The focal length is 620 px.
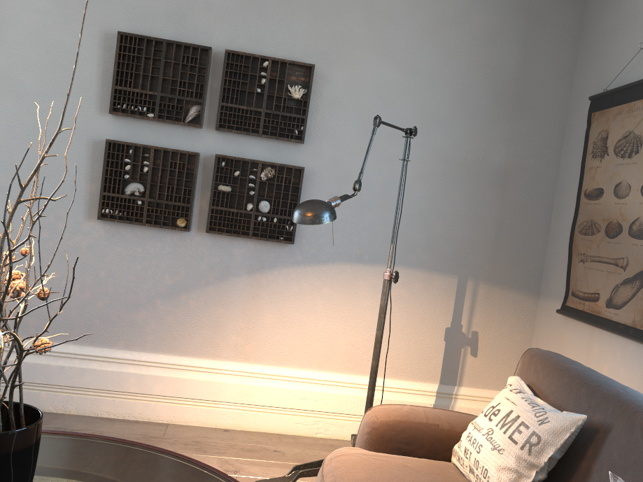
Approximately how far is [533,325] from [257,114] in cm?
195

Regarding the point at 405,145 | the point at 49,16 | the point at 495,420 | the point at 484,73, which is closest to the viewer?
the point at 495,420

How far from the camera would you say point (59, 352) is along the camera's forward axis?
3.26 metres

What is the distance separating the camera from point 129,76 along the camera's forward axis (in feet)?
10.4

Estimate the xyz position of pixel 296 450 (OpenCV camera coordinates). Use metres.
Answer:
(-0.13, 1.07, 3.18)

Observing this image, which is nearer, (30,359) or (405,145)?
(405,145)

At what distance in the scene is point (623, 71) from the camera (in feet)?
9.75

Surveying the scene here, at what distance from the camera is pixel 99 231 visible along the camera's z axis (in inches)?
129

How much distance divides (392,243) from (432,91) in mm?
1180

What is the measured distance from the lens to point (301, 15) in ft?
10.8

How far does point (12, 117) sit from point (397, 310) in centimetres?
225

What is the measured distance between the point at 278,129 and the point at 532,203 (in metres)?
1.48

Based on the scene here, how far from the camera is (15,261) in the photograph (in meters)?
1.15

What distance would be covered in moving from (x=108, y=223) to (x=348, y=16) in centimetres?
168

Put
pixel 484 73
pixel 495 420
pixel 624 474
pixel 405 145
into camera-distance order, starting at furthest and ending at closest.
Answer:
pixel 484 73, pixel 405 145, pixel 495 420, pixel 624 474

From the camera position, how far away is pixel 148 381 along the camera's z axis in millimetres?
3291

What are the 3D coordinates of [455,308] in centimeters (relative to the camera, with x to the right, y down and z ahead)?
(75, 38, 348)

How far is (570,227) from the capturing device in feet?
10.7

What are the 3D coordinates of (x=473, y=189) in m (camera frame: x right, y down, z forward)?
(0.85, -0.29, 3.45)

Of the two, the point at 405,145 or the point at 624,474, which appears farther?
the point at 405,145

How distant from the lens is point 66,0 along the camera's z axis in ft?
10.4

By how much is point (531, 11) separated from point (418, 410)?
2.37 m

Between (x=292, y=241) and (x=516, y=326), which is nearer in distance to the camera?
(x=292, y=241)
